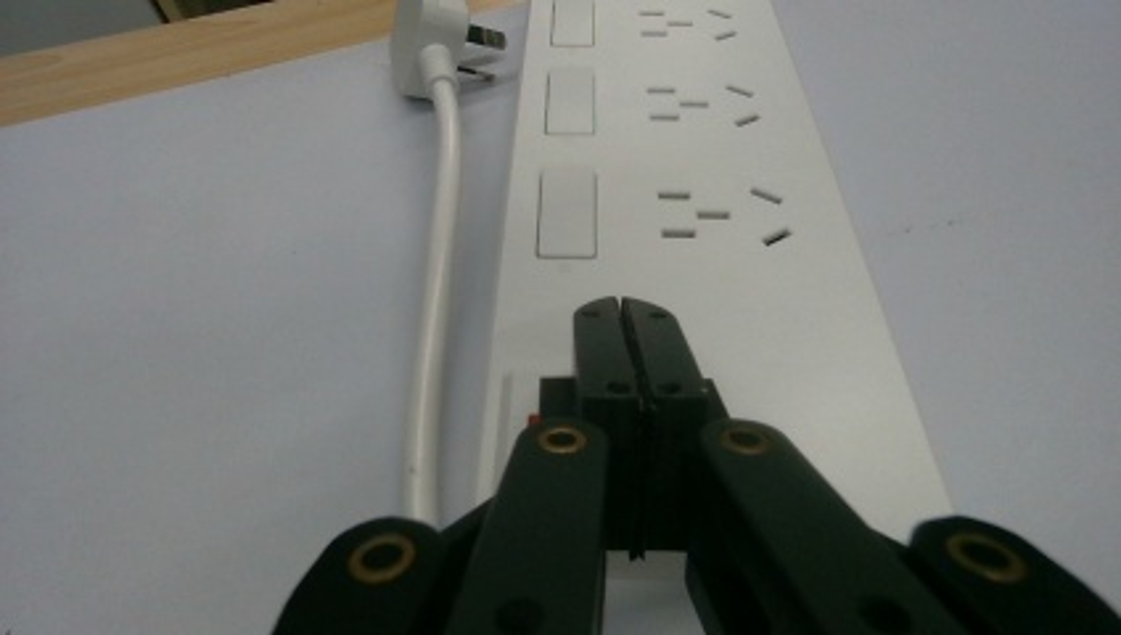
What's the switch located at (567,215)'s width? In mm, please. Around 14 millimetres
